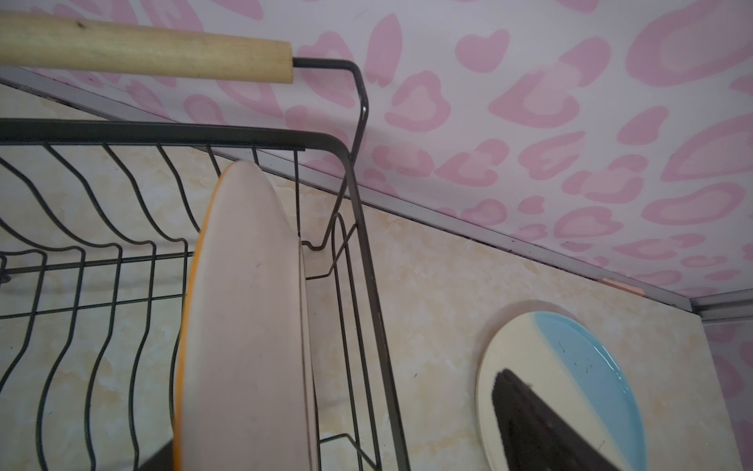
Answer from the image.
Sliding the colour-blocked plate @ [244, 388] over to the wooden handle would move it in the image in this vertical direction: up.
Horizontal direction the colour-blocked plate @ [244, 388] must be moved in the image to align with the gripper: right.
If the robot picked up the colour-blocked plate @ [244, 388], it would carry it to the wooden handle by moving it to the left in the frame.
